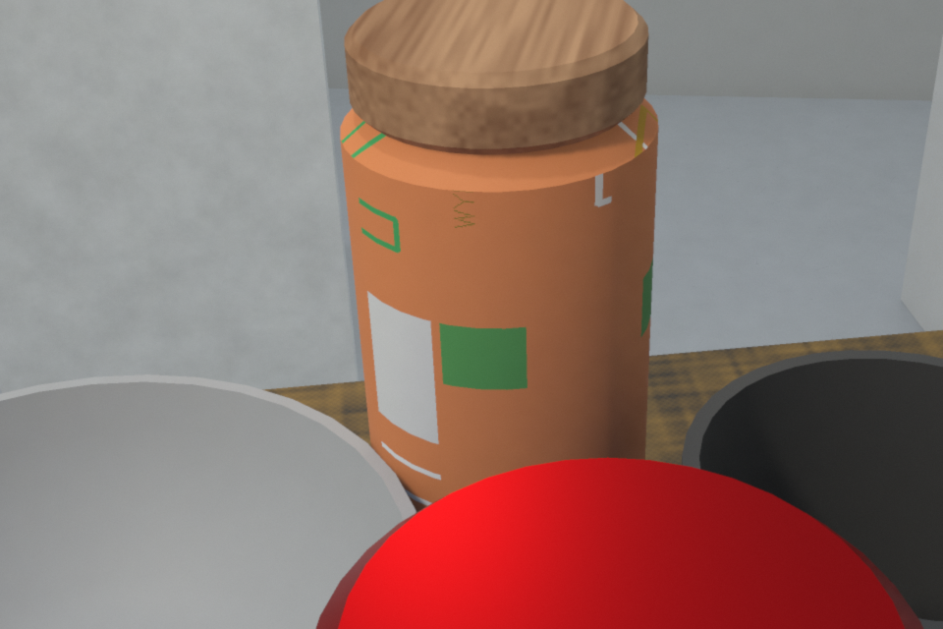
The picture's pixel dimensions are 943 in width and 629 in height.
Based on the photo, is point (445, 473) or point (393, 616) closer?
point (393, 616)

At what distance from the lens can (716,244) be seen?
2358 millimetres

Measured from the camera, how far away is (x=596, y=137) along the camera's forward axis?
0.747 feet

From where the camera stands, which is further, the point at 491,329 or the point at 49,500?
the point at 49,500

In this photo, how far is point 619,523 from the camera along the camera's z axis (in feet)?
0.54

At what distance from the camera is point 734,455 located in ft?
0.82

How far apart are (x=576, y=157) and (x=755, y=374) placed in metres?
0.06

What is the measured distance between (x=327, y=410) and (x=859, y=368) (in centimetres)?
17.7

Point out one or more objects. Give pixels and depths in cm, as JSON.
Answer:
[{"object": "jar", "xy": [500, 233], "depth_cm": 22.5}]

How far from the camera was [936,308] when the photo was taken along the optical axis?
2.02 m

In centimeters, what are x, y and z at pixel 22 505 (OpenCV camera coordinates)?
(-10.5, 4.5, 30.0)

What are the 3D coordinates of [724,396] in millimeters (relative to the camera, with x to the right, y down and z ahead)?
(48, 15, 240)

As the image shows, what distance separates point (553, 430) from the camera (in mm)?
249

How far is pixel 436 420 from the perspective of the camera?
25.1cm

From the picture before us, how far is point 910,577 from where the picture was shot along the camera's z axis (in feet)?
0.90

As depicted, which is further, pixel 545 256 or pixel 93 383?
pixel 93 383

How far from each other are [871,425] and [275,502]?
5.24 inches

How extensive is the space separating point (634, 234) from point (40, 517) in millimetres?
159
